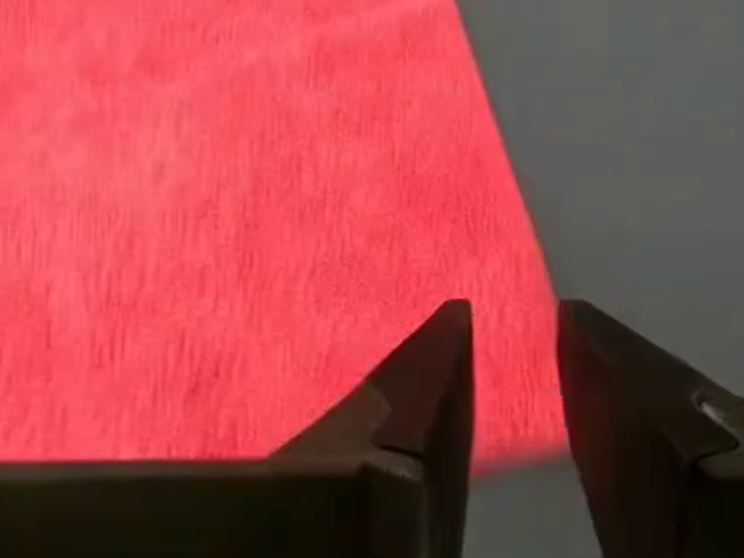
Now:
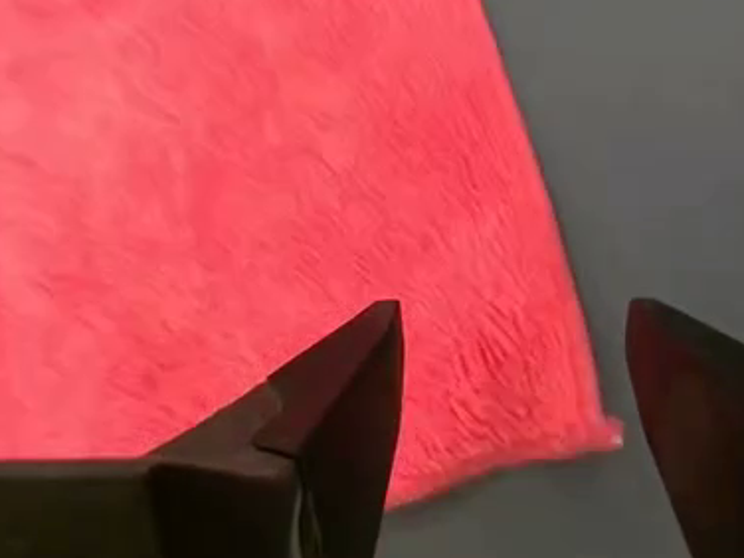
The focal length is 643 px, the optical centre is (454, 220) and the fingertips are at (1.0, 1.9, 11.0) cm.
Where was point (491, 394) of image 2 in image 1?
[486, 408]
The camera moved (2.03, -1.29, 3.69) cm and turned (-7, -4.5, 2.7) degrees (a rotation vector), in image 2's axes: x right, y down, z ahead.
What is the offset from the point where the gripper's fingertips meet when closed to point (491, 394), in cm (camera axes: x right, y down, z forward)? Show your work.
Match in image 1: (486, 408)
Lens distortion: small
Corrected for the turn = (486, 408) rotated by (7, 4.5, -2.7) degrees = (542, 323)
Shift in y = 323 - 394 = -71 px
Pixels from centre = 323 - 220 = 103 px
Depth = (focal length × move down - pixels from centre × move ahead) / shift = (643 × (-1.29) - 103 × 3.69) / (-71) = (-829.47 - 380.07) / (-71) = -1209.54 / (-71) = 17.0 cm
Right of the camera = (x - centre x) × depth / focal length = (491 - 454) × 17.0 / 643 = 1.0 cm
Down from the camera = (y - centre y) × depth / focal length = (394 - 220) × 17.0 / 643 = 4.6 cm
Offset = (right, down, depth) - fingertips = (1.0, 4.6, 17.0) - (1.0, 1.9, 11.0) = (0.0, 2.7, 6.0) cm
Between the fingers? no
